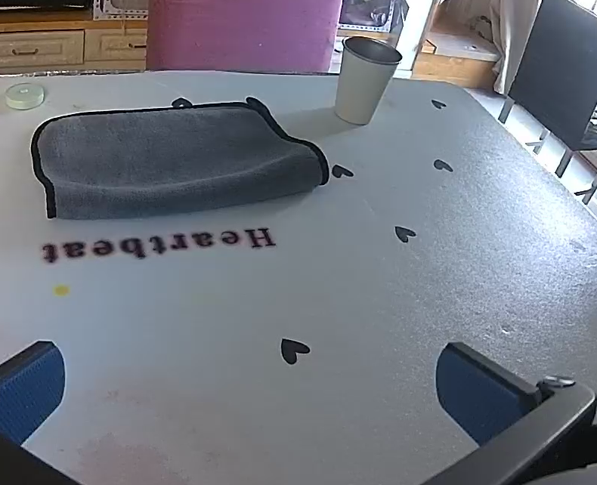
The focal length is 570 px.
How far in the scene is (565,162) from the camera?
1851mm

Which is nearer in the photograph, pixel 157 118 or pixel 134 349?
pixel 134 349

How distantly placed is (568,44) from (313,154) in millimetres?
1536

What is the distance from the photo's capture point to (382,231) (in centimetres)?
59.7

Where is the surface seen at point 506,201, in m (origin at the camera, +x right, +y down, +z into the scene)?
(0.273, -0.051, 0.703)

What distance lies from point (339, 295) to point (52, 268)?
25.6 centimetres

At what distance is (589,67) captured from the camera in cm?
165.5

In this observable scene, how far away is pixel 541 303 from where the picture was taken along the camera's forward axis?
0.57 meters

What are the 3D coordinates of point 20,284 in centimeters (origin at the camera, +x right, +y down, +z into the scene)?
(-23.1, 3.7, 42.9)

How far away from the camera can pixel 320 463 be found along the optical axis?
381 millimetres

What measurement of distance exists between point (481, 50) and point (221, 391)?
2955mm

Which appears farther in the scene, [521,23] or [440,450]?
[521,23]

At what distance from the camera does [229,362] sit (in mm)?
429

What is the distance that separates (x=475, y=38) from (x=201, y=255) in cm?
297.1

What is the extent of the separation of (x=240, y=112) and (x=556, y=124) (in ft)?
4.99

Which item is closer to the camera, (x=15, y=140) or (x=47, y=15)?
(x=15, y=140)

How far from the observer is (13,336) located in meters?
0.39

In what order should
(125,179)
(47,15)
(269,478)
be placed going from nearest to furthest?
(269,478)
(125,179)
(47,15)

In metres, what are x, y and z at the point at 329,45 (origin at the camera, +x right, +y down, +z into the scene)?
(0.136, -0.797, 2.198)

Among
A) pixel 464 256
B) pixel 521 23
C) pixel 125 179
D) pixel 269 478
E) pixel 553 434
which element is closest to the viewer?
pixel 553 434

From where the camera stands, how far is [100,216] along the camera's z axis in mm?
505

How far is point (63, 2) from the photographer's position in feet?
6.37

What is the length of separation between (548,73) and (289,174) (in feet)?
5.20
